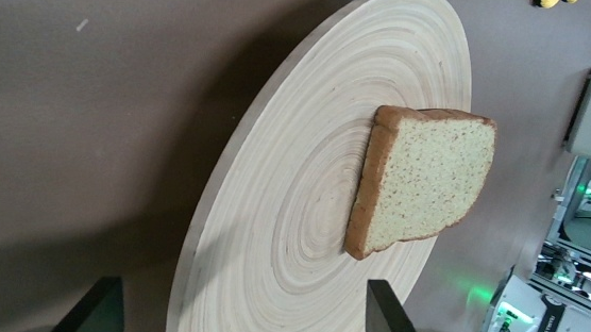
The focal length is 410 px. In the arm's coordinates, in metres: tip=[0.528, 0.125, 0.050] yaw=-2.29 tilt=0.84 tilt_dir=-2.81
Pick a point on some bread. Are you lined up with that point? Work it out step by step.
Bread: pixel (428, 158)
Going straight down, the gripper lands at: (211, 257)
Error right in the image ≈ 0.193 m
Error up in the image ≈ -0.029 m (as if seen from straight overhead; perspective puts the point's pixel above the landing spot)
Image right, in the arm's axes = (cos(yaw), sin(yaw)) = (cos(-2.29), sin(-2.29)) = (-0.659, -0.752)
Image up, in the arm's axes = (-sin(yaw), cos(yaw)) = (0.752, -0.659)
Move = error right * image right + error up * image up = 0.193 * (-0.659, -0.752) + (-0.029) * (0.752, -0.659) = (-0.149, -0.126) m
Target = tip + move = (0.528, 0.125) + (-0.149, -0.126) = (0.379, -0.001) m
Length of the move = sqrt((-0.149)^2 + (-0.126)^2) = 0.195 m
Lined up (within 0.02 m)? 0.195 >= 0.02, so no
